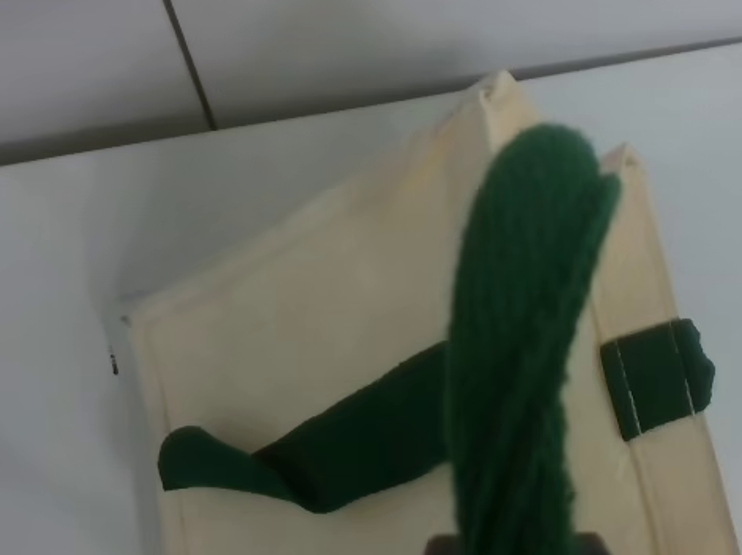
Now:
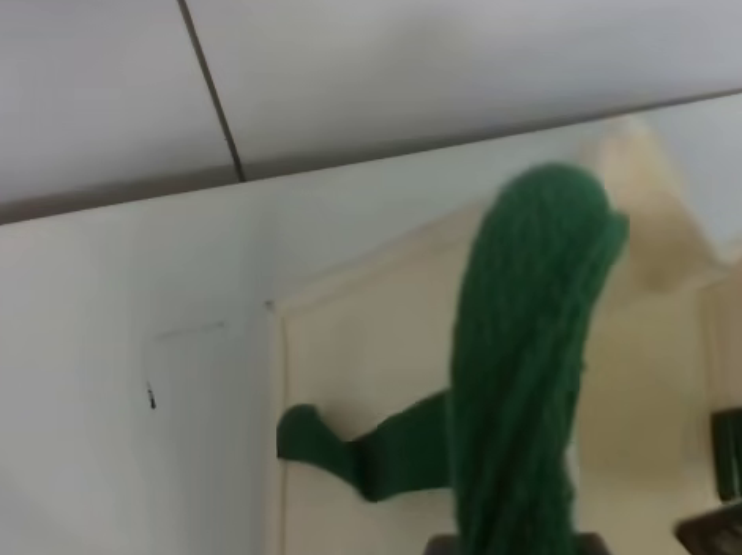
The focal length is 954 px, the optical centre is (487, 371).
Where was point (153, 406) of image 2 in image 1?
[111, 369]
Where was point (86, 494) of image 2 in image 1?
[39, 463]
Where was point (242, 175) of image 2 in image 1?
[209, 122]
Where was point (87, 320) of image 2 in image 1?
[40, 277]
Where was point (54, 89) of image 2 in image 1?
[2, 25]
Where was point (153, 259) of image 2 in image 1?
[111, 211]
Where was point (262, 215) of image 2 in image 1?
[229, 165]
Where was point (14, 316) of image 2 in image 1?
out of view
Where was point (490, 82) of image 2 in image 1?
[475, 25]
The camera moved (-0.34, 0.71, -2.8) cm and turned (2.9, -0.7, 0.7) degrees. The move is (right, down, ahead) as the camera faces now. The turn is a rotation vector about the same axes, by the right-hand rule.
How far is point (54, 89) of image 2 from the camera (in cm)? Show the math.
In image 1: (2, 25)
Lens distortion: small
With the camera's turn undone = (2, 25) rotated by (-2.9, 0.7, -0.7) degrees = (21, 86)
Disparity in x = 21 - 54 = -33 px
Pixels from centre = 21 - 487 = -466 px
Depth = (focal length × move right - pixels from centre × move ahead) / disparity = (954 × (-0.34) - (-466) × (-2.8)) / (-33) = (-324.36 - 1304.8) / (-33) = -1629.16 / (-33) = 49.4 cm
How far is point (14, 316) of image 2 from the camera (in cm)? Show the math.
In image 1: out of view, so can't triangulate
Depth by eye ≈ 49.1 cm
